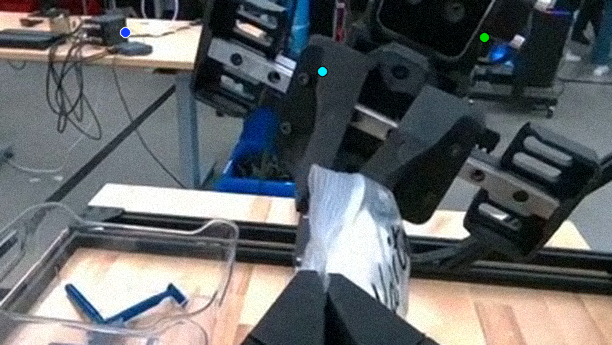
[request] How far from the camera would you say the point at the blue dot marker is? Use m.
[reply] 2.1
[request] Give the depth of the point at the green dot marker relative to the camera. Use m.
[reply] 0.2
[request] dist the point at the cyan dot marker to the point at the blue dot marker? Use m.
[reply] 2.0
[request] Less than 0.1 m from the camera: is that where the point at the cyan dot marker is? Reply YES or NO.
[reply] NO
